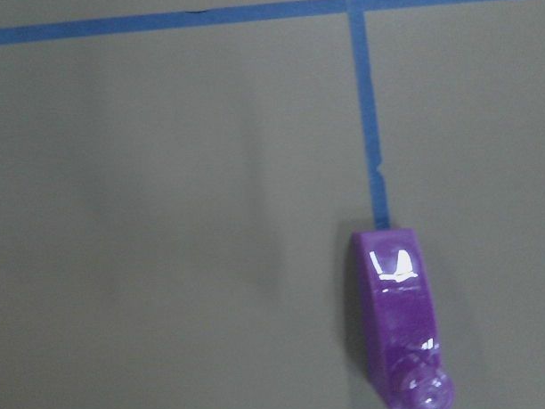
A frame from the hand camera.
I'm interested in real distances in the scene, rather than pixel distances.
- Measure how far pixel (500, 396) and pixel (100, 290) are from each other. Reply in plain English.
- The vector from pixel (500, 396) to pixel (100, 290) has a length of 276 millimetres.
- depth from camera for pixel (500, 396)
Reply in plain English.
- From the lens, pixel (500, 396) is about 273 millimetres away.
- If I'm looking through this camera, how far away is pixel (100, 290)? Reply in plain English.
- The camera depth at pixel (100, 290) is 277 millimetres.
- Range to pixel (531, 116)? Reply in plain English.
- From where the picture was taken, pixel (531, 116) is about 280 millimetres away.
